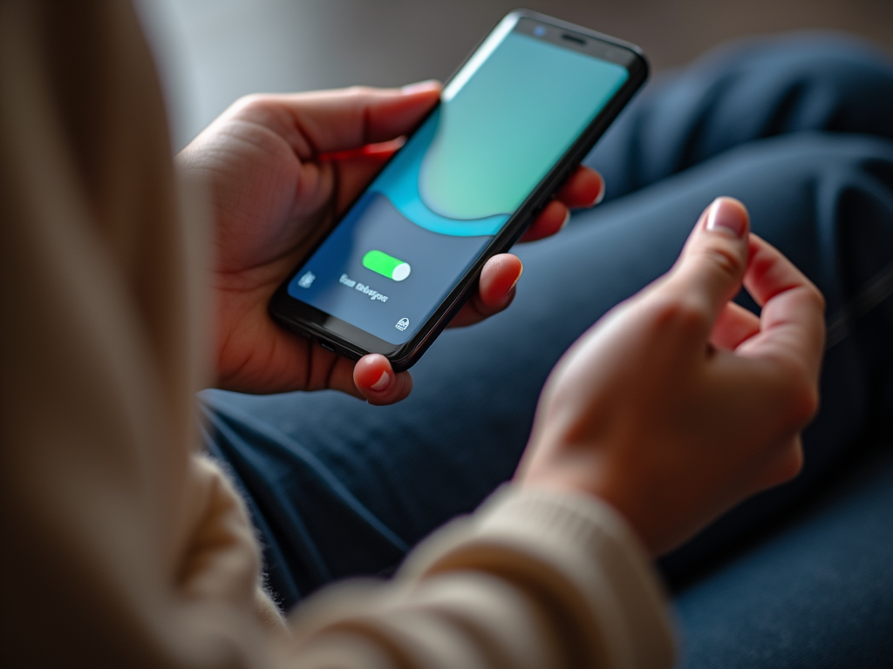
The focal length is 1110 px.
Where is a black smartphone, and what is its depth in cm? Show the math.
Pixel: (460, 187)
Edges: (321, 345), (599, 35)
Span in pixels = sqrt((599 - 321)**2 + (345 - 35)**2) = 416 px
Real span ~ 15.2 cm
Distance from the camera = focal length * real span / span in pixels = 1110 * 15.2 / 416 = 40.6 cm
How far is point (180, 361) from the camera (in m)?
0.238
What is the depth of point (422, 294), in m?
0.383
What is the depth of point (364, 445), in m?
0.379
